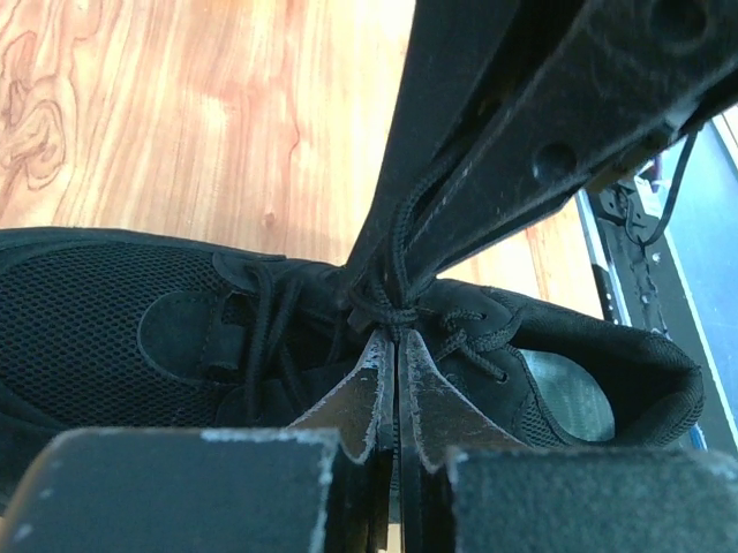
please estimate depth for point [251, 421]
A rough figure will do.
The depth is 0.14 m.
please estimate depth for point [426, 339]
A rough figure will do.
The depth is 0.15 m.
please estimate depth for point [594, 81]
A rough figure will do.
The depth is 0.08 m.
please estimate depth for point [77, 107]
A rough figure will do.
The depth is 0.23 m.
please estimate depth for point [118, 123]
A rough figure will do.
The depth is 0.24 m.
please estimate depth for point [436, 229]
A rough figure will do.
The depth is 0.12 m.
